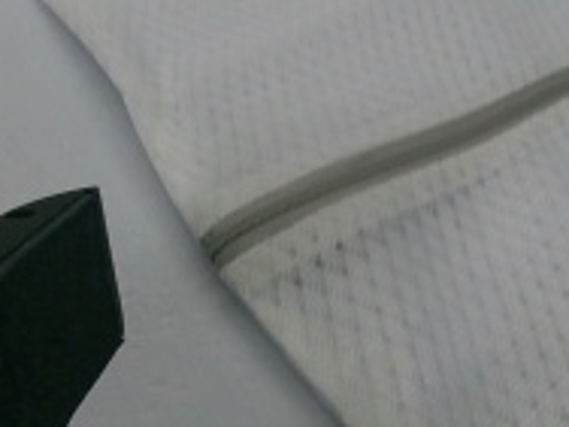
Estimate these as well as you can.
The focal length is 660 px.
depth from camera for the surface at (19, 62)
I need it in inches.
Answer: 9.5 in
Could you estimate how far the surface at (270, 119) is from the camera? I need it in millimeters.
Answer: 203 mm
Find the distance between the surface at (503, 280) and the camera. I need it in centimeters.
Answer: 16.2 cm
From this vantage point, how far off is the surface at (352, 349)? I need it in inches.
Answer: 6.1 in
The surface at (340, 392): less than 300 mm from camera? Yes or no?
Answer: Yes
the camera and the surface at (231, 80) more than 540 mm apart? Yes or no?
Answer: No
